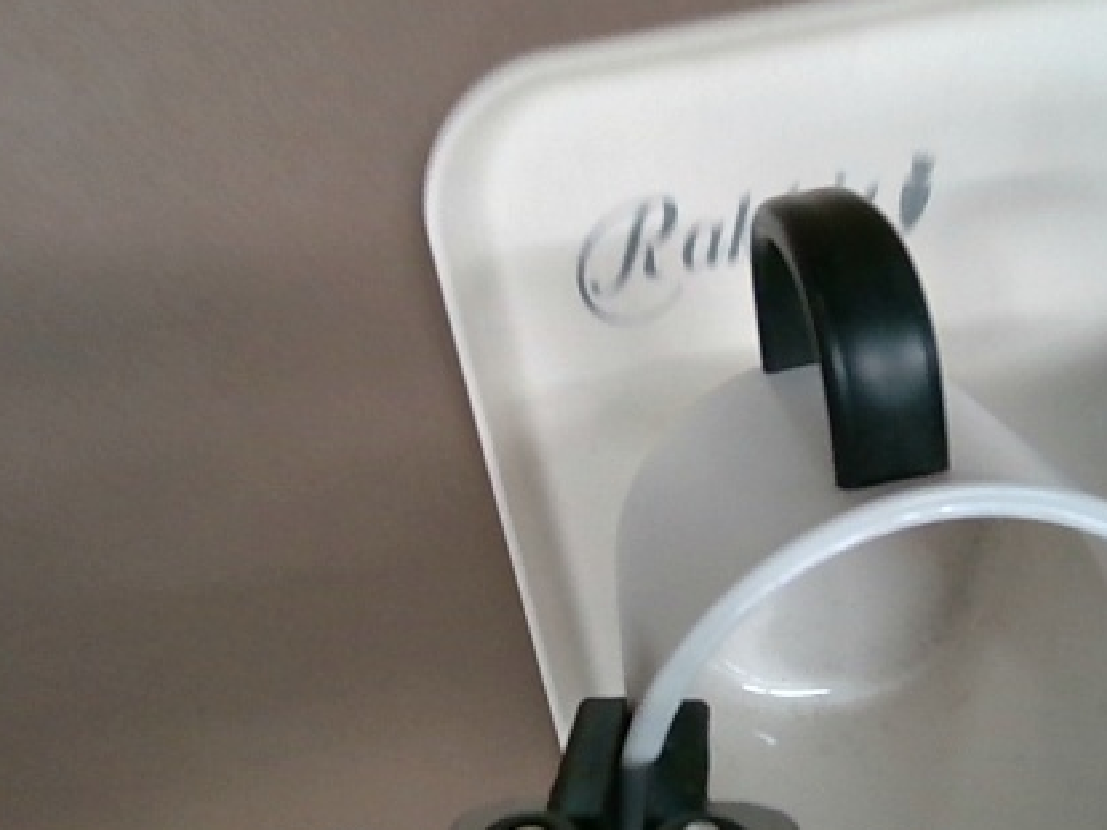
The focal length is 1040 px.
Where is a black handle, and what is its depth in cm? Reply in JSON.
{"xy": [841, 302], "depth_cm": 13.4}
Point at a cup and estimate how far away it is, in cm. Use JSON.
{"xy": [953, 655], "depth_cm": 22.2}
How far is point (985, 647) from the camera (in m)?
0.216
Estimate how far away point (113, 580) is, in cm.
26.4
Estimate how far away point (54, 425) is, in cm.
25.2
